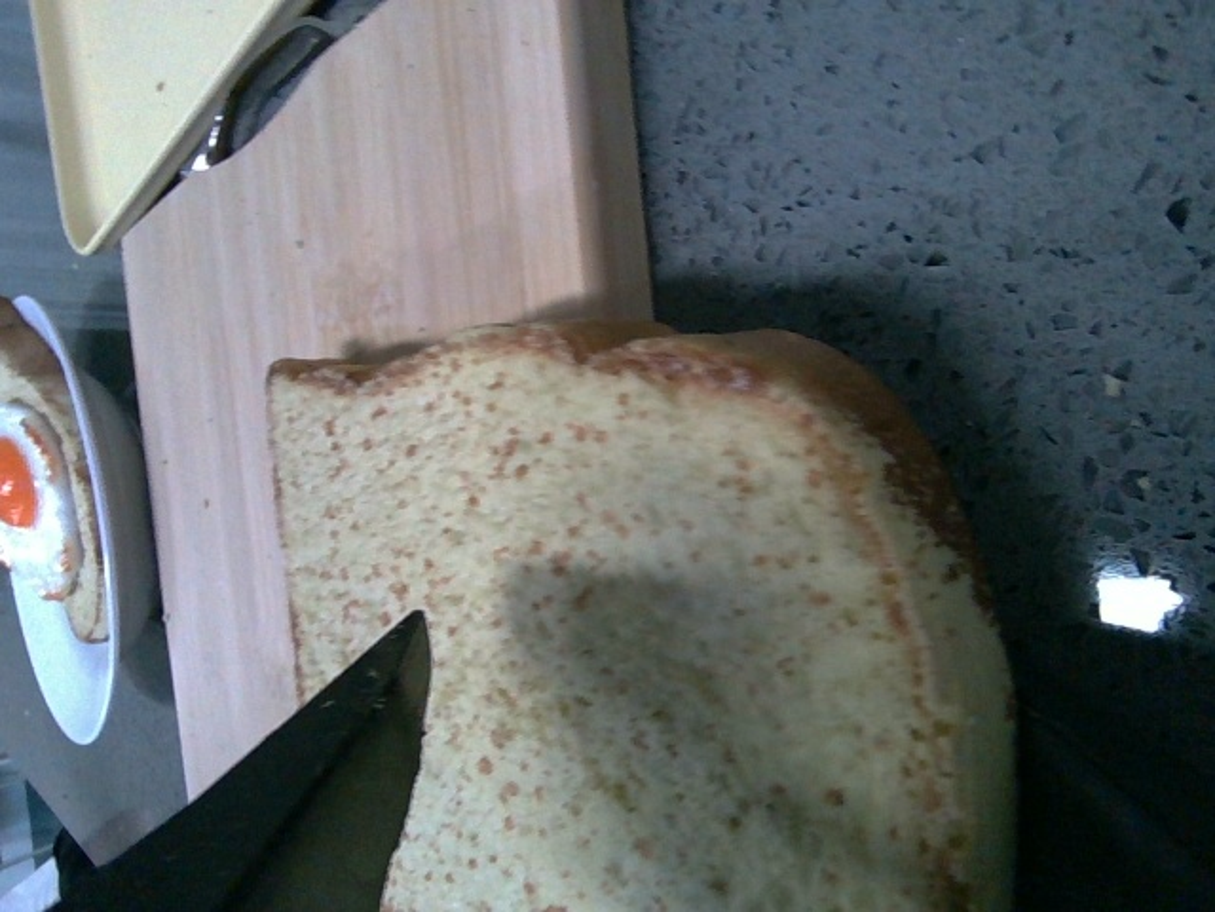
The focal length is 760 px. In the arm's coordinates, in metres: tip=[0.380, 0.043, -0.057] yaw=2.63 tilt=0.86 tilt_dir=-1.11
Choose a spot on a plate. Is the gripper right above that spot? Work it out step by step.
Plate: pixel (73, 669)
Going straight down, the gripper lands at: (667, 634)
Offset right in the image ≈ -0.390 m
Offset up in the image ≈ -0.110 m
Image right, in the arm's axes = (cos(yaw), sin(yaw)) = (cos(2.63), sin(2.63)) = (-0.872, 0.490)
Image up, in the arm's axes = (-sin(yaw), cos(yaw)) = (-0.490, -0.872)
Move = offset right × image right + offset up × image up = -0.390 × (-0.872, 0.490) + (-0.110) × (-0.490, -0.872) = (0.394, -0.095) m
Target = tip + move = (0.380, 0.043) + (0.394, -0.095) = (0.774, -0.052) m
Distance to move = √(0.394² + (-0.095)²) = 0.405 m
Lined up (within 0.02 m)? 0.405 ≥ 0.02, so no
